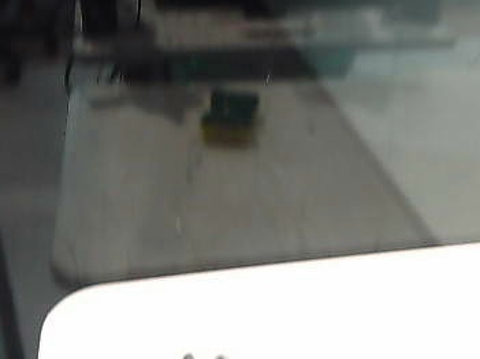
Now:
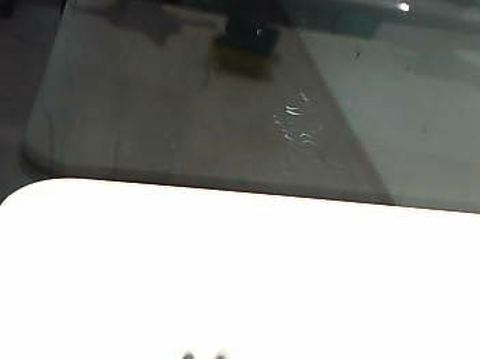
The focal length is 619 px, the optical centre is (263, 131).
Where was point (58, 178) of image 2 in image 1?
[85, 287]
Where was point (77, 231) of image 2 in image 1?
[106, 336]
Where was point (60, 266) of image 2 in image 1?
out of view
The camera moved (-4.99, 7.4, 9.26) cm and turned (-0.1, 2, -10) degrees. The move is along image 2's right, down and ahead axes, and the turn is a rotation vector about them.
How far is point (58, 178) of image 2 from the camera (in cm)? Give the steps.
In image 1: (85, 287)
Lens distortion: small
Corrected for the turn = (85, 287) rotated by (0.1, -2, 10) degrees = (37, 252)
Disparity in y = 252 - 178 = 74 px
Pixels from centre = 252 - 131 = 121 px
Depth = (focal length * move down - pixels from centre * move ahead) / disparity = (619 * 7.4 - 121 * 9.26) / 74 = (4580.6 - 1120.46) / 74 = 3460.14 / 74 = 46.8 cm
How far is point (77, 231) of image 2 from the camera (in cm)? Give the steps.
In image 1: (106, 336)
Lens distortion: small
Corrected for the turn = (106, 336) rotated by (0.1, -2, 10) degrees = (49, 304)
Disparity in y = 304 - 231 = 73 px
Pixels from centre = 304 - 131 = 173 px
Depth = (focal length * move down - pixels from centre * move ahead) / disparity = (619 * 7.4 - 173 * 9.26) / 73 = (4580.6 - 1601.98) / 73 = 2978.62 / 73 = 40.8 cm
